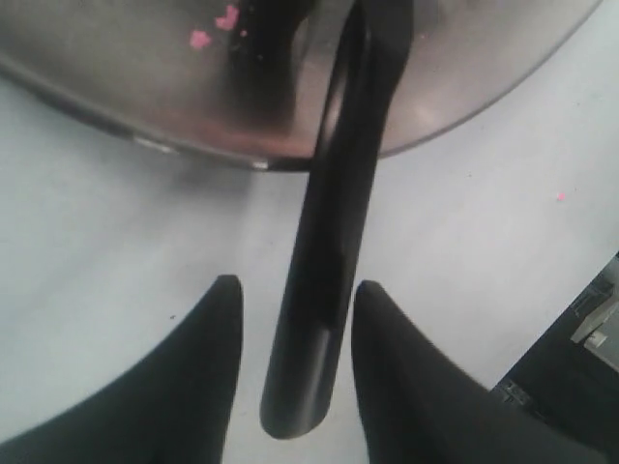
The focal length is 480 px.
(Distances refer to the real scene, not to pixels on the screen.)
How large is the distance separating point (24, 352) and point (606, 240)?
0.477 meters

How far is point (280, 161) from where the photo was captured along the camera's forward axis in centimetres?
11.5

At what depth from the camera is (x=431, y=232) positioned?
216 millimetres

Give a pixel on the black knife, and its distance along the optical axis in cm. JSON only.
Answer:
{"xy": [334, 193], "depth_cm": 10.4}

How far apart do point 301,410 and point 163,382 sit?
50 millimetres

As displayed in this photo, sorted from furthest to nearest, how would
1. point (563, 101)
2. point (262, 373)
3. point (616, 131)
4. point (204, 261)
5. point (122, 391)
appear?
point (616, 131) > point (563, 101) > point (262, 373) > point (204, 261) > point (122, 391)

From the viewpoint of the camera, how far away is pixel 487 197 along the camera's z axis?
9.24 inches

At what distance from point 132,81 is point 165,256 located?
2.05 inches

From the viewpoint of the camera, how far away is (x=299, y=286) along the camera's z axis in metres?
0.110

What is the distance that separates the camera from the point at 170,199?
0.120m

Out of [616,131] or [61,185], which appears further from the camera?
[616,131]

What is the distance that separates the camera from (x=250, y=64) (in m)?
0.108

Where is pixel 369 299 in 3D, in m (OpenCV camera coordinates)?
(0.013, 0.019, 0.102)

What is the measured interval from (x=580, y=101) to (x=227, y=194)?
0.206 m

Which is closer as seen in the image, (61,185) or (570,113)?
(61,185)

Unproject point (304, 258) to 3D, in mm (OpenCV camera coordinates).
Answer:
(-1, 11, 109)

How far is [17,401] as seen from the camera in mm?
121

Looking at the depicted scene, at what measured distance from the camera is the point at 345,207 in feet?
0.345
